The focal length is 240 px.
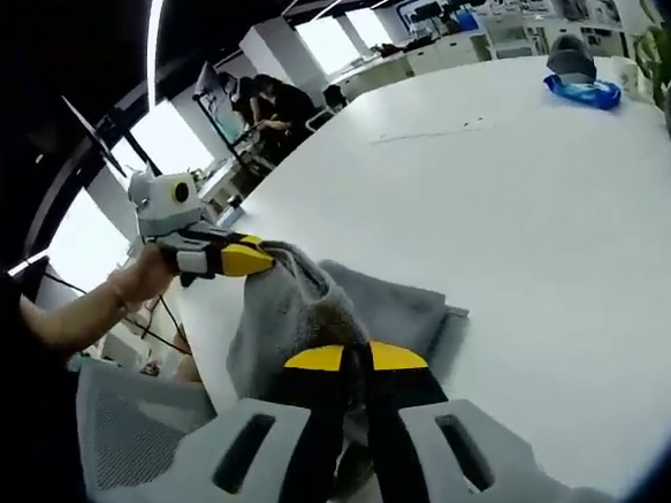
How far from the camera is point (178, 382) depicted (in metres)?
0.277

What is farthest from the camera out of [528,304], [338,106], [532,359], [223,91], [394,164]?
[338,106]

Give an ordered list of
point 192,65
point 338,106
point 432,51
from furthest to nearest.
point 192,65 → point 338,106 → point 432,51

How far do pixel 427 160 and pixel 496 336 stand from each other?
289 millimetres

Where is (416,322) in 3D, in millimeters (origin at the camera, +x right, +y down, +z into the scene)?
(62, 57, 179)

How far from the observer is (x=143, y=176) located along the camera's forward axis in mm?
197

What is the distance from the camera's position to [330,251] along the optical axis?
1.082ft

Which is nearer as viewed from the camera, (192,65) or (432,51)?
(432,51)

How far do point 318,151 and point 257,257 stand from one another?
1.891 feet

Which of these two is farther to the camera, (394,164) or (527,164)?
(394,164)

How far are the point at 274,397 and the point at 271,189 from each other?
696 mm

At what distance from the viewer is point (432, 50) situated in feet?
5.527

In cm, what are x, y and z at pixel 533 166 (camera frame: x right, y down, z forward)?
(24.1, -10.0, 21.1)

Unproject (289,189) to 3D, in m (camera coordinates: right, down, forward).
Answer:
(-0.118, -0.157, 0.599)

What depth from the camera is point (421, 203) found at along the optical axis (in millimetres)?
289

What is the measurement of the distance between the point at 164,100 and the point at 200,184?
2.395m

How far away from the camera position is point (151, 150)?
3.112m

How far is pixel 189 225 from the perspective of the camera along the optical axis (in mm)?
250

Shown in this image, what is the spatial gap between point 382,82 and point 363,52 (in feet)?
10.372

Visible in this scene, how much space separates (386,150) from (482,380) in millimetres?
430

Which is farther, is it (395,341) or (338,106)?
(338,106)

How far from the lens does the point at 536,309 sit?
0.135m

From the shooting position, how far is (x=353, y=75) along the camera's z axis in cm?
253.6
